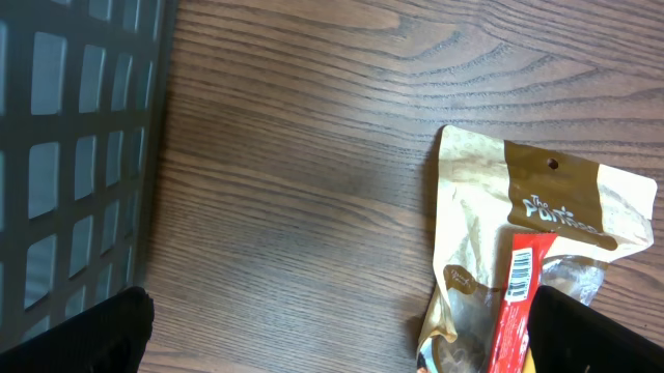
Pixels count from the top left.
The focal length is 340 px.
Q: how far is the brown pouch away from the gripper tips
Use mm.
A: 167
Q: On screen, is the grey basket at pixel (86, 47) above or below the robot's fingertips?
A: above
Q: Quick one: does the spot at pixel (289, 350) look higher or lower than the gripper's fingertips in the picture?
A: lower
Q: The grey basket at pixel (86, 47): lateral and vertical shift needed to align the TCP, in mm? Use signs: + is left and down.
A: [103, -64]
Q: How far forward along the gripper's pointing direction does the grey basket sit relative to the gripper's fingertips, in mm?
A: 81
